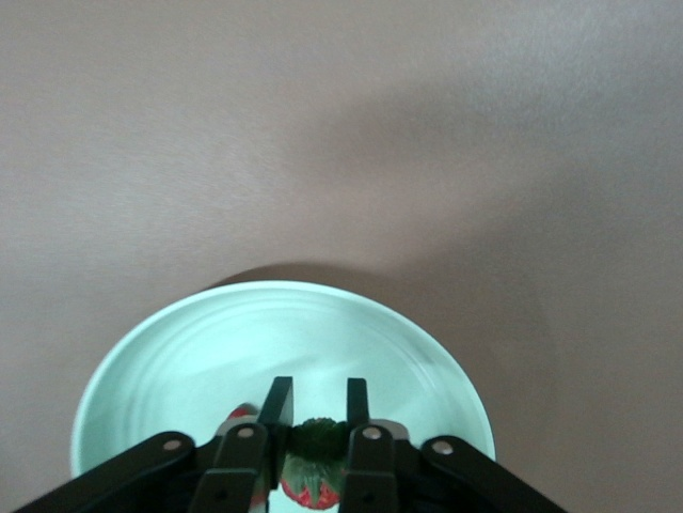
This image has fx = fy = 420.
Operator: Where in the image do you see a strawberry, and how far from the camera (in millimetres)? Don't guess: give can't see it if it isn't shown.
Robot: column 314, row 462, 132 millimetres
